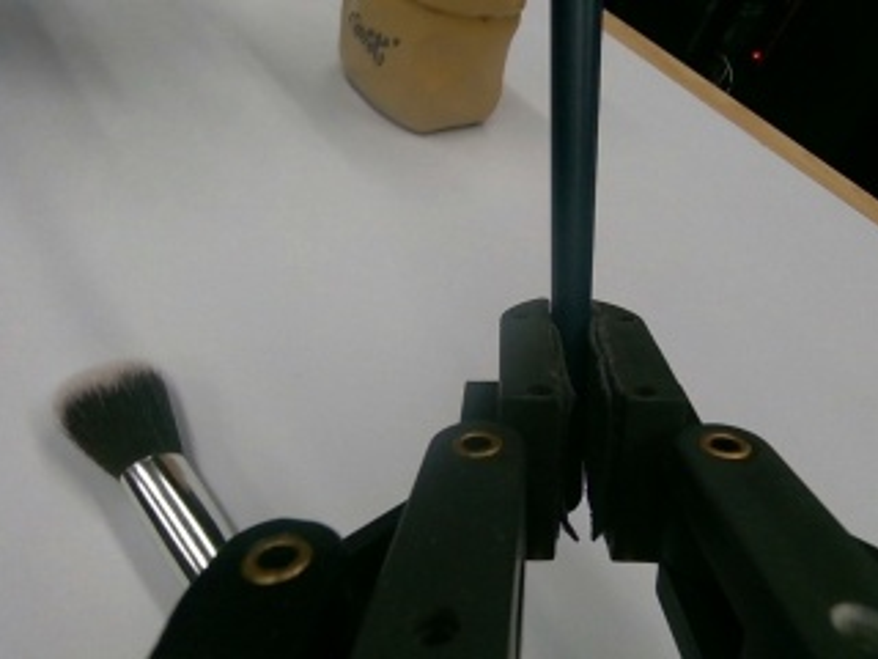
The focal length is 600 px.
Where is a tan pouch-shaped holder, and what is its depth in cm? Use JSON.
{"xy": [423, 48], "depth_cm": 25.5}
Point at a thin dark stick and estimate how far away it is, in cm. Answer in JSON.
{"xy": [574, 240], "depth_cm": 8.3}
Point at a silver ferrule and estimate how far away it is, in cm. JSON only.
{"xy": [163, 484], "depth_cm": 13.2}
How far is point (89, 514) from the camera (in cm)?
13.5
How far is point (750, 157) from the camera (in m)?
0.378
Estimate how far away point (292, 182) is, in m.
0.234
